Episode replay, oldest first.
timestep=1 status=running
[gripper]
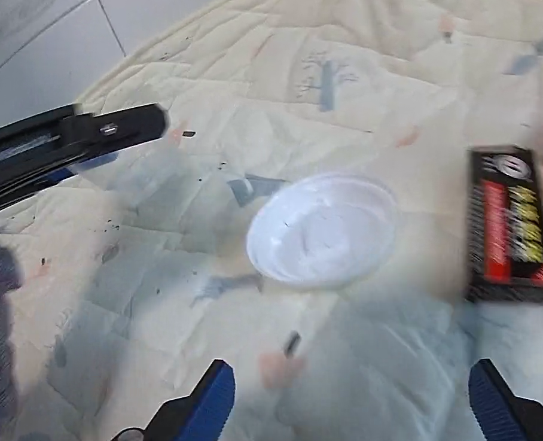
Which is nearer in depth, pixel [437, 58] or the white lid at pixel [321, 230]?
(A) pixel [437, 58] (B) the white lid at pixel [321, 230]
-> (B) the white lid at pixel [321, 230]
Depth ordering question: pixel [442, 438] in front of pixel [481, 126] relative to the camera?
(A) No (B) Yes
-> (B) Yes
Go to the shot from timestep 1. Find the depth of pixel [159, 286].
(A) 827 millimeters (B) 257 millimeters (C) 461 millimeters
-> (B) 257 millimeters
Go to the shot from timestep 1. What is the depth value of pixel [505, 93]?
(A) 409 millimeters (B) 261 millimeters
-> (B) 261 millimeters
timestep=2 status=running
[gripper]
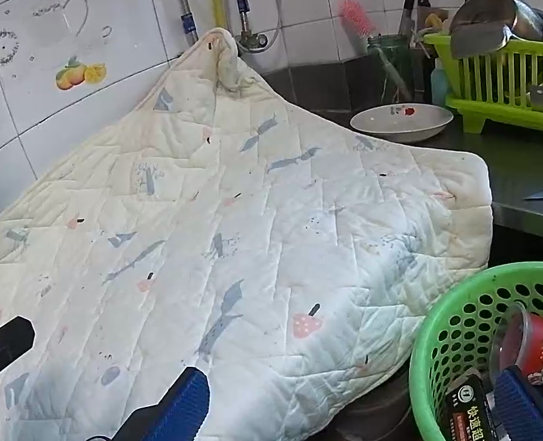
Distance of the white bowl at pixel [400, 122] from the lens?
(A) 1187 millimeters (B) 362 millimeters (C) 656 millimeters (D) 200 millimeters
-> (C) 656 millimeters
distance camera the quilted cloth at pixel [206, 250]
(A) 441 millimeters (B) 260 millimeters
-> (A) 441 millimeters
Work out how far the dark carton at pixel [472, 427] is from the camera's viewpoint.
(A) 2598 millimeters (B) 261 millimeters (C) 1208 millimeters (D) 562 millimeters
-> (B) 261 millimeters
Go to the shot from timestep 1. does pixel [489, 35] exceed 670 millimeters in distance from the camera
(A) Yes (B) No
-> (B) No
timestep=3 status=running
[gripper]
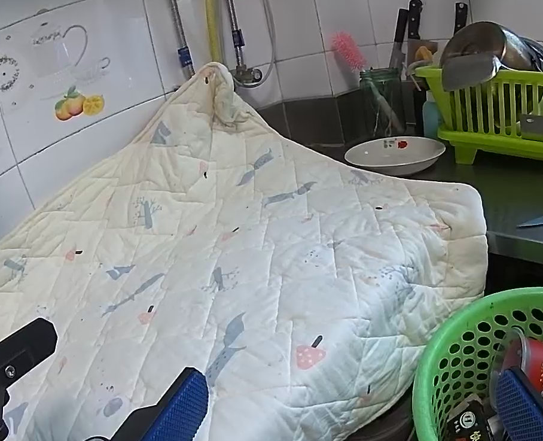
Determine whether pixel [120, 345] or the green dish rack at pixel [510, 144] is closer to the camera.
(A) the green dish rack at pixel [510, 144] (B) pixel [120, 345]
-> (B) pixel [120, 345]
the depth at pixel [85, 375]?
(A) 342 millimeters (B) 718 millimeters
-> (A) 342 millimeters
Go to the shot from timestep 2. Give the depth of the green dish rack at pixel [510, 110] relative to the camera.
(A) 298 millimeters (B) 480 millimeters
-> (B) 480 millimeters
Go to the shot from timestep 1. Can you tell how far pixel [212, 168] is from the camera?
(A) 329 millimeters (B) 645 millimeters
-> (A) 329 millimeters
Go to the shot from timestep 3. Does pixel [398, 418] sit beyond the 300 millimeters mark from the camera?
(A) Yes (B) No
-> (A) Yes
